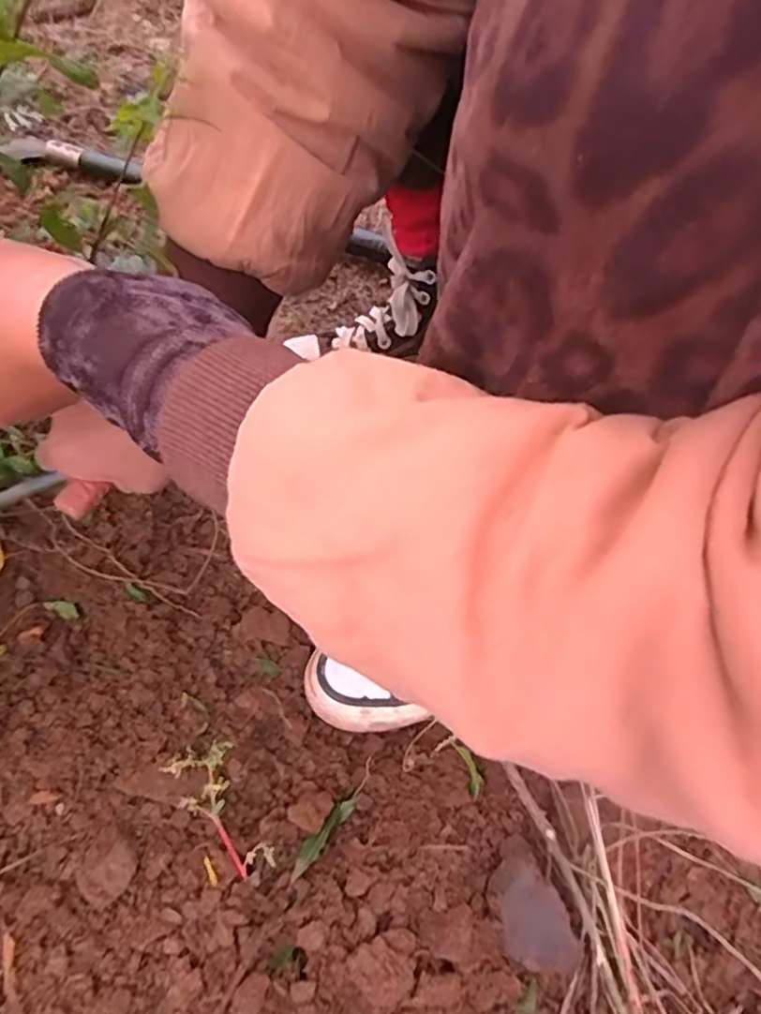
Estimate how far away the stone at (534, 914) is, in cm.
34.8
